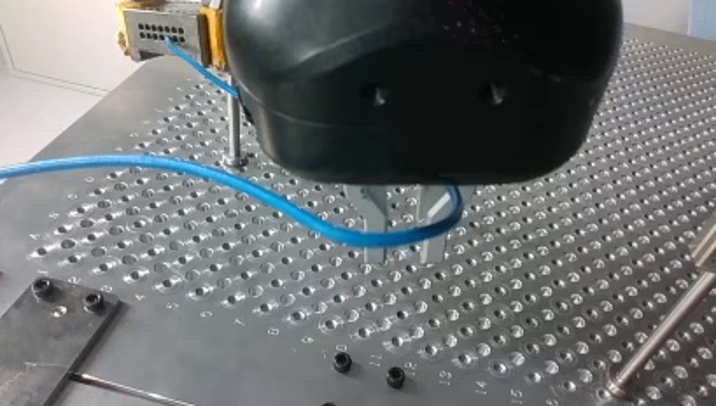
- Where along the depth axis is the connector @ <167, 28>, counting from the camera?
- I'd say 29.3 centimeters.
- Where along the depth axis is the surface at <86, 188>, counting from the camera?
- I'd say 37.1 centimeters.
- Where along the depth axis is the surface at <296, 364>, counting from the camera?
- I'd say 28.9 centimeters.
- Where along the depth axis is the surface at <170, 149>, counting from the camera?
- I'd say 41.7 centimeters.
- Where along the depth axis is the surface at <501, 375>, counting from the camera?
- I'd say 30.0 centimeters.
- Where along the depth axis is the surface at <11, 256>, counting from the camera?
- I'd say 31.8 centimeters.
